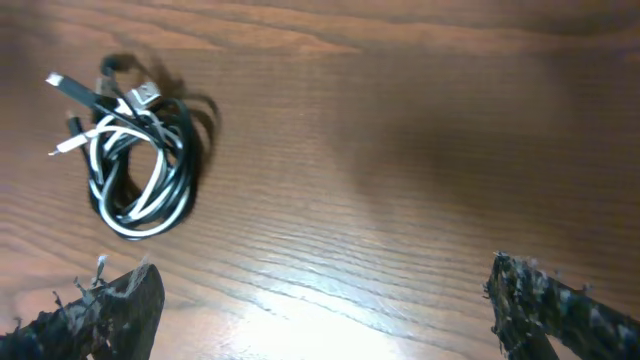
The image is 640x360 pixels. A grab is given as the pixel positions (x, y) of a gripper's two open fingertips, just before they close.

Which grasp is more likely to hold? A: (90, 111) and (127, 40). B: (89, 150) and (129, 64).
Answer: B

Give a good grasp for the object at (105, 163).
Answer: [[128, 253], [140, 183]]

